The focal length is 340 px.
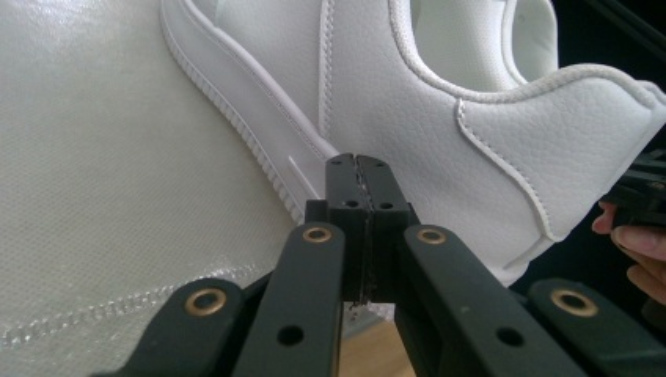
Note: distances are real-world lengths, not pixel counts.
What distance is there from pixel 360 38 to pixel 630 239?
0.24 m

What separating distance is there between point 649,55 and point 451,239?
1241 millimetres

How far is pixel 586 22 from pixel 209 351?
1340 millimetres

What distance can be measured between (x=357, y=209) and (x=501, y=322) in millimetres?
41

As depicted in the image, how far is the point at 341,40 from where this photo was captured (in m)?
0.13

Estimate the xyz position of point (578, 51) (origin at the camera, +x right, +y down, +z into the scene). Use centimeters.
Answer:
(75.3, -42.2, 103.6)

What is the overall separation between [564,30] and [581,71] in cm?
125.1

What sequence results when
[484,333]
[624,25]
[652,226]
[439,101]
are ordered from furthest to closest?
[624,25]
[652,226]
[439,101]
[484,333]

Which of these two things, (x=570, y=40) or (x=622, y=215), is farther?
(x=570, y=40)

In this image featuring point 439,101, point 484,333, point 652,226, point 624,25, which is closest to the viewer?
point 484,333

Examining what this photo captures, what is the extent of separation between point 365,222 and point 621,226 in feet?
0.81

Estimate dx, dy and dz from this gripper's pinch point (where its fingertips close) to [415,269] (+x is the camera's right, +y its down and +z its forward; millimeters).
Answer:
(13, 22, -36)

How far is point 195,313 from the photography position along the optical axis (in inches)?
2.27

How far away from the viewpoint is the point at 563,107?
0.315 feet

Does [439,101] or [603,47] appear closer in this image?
[439,101]

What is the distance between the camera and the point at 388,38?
0.11m

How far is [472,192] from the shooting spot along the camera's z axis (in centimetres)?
11.7

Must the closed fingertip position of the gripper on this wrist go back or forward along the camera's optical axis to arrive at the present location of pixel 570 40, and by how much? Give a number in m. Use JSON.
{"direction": "forward", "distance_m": 0.939}

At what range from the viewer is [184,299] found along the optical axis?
6.0 cm

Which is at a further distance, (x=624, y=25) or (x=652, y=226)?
(x=624, y=25)

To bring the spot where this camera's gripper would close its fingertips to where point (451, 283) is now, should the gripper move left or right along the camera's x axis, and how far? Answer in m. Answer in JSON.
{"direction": "right", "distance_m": 0.017}

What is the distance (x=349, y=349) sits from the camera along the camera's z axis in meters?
0.34

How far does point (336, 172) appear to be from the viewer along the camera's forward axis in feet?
0.36

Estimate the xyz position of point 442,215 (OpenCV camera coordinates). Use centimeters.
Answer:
(4.1, 1.0, 12.7)

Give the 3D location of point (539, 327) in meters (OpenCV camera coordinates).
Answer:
(0.032, 0.022, 0.053)

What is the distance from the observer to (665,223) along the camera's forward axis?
0.720 feet

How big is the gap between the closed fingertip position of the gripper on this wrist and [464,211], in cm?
4.7
